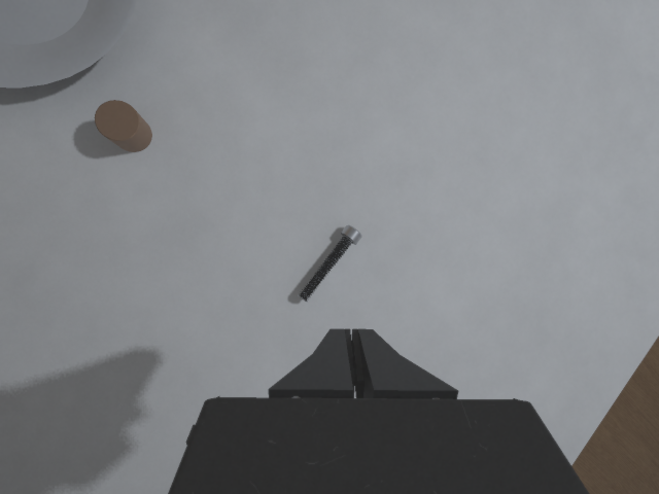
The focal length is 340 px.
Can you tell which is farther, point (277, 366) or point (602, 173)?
point (602, 173)

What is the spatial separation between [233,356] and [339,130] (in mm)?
196

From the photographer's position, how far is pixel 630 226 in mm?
345

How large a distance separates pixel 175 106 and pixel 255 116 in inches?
2.23

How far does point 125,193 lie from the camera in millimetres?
237

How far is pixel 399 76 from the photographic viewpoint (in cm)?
28.2

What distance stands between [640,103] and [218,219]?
0.428 meters

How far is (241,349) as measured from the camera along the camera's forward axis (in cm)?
25.9

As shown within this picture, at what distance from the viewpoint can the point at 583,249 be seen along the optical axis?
33.2cm

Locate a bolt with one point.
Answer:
(332,259)

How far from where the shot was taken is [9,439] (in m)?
0.225

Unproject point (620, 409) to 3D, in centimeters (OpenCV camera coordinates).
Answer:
(115.3, 64.3, 134.0)

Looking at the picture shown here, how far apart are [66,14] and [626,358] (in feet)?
1.849

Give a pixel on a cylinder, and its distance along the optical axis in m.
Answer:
[123, 126], 0.210 m

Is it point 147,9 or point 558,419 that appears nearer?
point 147,9

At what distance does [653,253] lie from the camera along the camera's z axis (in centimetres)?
35.3

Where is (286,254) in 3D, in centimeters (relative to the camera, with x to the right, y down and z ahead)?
(-3.3, 0.6, 26.5)

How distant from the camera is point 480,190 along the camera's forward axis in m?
0.303

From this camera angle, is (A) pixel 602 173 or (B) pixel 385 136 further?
(A) pixel 602 173
